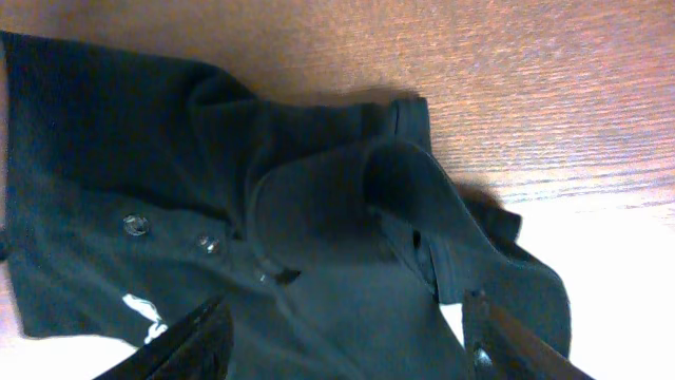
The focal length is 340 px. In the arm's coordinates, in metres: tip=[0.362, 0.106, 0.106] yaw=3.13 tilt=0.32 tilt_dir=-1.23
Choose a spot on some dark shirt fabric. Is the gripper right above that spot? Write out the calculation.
Dark shirt fabric: at (308, 217)
Going straight down, the gripper lands at: (352, 242)
Offset right in the image ≈ -0.021 m
Offset up in the image ≈ 0.012 m
Image right, in the arm's axes = (cos(yaw), sin(yaw)) = (cos(3.13), sin(3.13)) = (-1.000, 0.012)
Image up, in the arm's axes = (-sin(yaw), cos(yaw)) = (-0.012, -1.000)
Move = offset right × image right + offset up × image up = -0.021 × (-1.000, 0.012) + 0.012 × (-0.012, -1.000) = (0.021, -0.012) m
Target = tip + move = (0.362, 0.106) + (0.021, -0.012) = (0.383, 0.094) m
Length of the move = √(0.021² + (-0.012)²) = 0.024 m
Lined up (within 0.02 m)? 0.024 ≥ 0.02, so no
